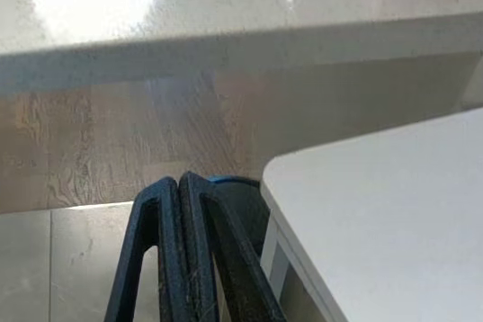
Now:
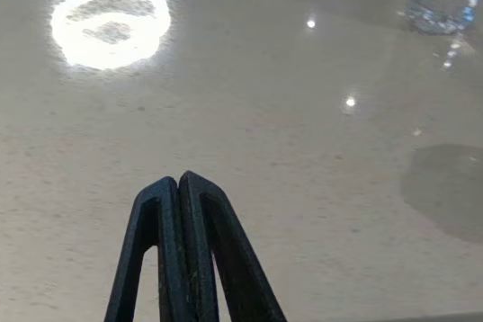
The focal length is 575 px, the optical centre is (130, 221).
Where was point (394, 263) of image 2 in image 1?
[271, 0]
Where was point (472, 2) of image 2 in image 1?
out of view
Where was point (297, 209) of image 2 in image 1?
out of view
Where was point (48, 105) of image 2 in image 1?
out of view
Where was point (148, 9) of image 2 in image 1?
out of view
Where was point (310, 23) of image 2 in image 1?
out of view
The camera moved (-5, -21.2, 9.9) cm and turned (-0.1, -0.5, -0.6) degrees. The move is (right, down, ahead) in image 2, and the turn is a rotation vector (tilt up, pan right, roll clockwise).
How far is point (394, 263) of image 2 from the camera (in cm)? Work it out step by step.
In image 1: (271, 0)
Lens distortion: small
Without the rotation = (271, 0) rotated by (0.1, 0.5, 0.6) degrees = (279, 0)
Shift in y = 0 - 263 = -263 px
Pixels from centre = 0 - 221 = -221 px
Depth = (focal length × move down - pixels from centre × move ahead) / shift = (575 × (-21.2) - (-221) × 9.9) / (-263) = (-12190 - (-2187.9)) / (-263) = -10002.1 / (-263) = 38.0 cm
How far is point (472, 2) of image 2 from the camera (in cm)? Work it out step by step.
In image 1: out of view, so can't triangulate
Estimated depth ≈ 52.5 cm
